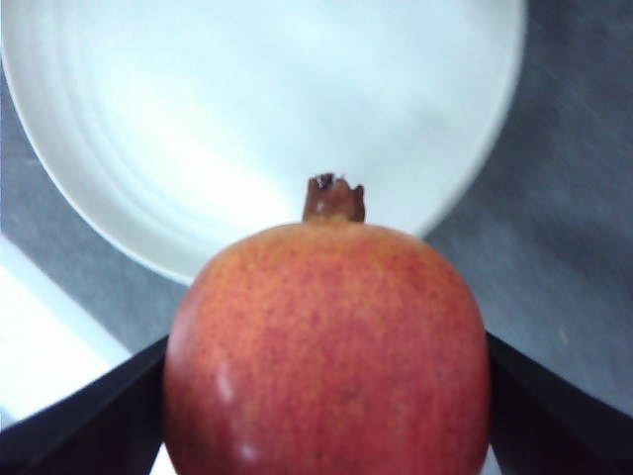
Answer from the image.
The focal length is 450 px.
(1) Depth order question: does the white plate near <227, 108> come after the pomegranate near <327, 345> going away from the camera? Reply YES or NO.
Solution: YES.
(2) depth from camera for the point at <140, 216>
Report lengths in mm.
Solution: Somewhere near 198 millimeters.
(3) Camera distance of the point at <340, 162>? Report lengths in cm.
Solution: 19 centimeters, roughly.
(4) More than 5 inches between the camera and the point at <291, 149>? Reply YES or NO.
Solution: YES.
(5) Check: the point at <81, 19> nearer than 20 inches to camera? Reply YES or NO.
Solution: YES.
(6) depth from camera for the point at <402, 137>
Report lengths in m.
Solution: About 0.18 meters.
